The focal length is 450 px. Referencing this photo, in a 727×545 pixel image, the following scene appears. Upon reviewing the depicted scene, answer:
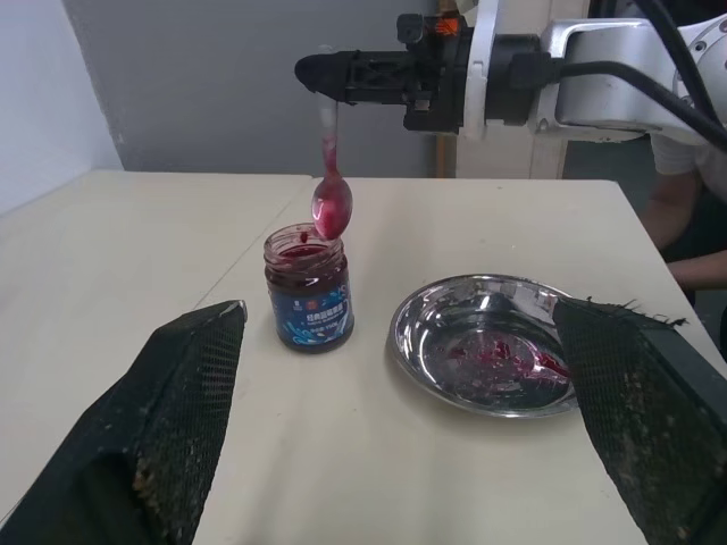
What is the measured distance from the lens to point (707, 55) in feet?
0.670

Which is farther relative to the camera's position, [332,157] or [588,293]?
[588,293]

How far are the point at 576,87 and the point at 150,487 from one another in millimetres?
233

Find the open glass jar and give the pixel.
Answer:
(308, 286)

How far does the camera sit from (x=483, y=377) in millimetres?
283

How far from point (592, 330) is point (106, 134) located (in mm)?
894

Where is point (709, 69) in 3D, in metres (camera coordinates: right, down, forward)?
(0.158, -0.095, 0.204)

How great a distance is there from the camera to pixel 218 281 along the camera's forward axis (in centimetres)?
41.8

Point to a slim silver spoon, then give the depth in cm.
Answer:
(331,187), 25.2 cm

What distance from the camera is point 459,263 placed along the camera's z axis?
0.413m

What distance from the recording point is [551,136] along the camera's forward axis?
23.6cm

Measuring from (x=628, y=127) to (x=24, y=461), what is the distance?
0.374 metres

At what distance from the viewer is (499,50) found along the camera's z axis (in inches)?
8.34

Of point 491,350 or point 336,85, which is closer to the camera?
point 336,85

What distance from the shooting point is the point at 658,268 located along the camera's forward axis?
1.271ft

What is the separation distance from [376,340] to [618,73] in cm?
21.8

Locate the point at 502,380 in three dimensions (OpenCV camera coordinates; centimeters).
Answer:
(8.6, 6.6, 28.0)

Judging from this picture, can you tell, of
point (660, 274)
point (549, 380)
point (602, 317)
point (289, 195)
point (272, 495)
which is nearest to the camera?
point (602, 317)

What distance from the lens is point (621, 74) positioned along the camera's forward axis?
19.2 cm
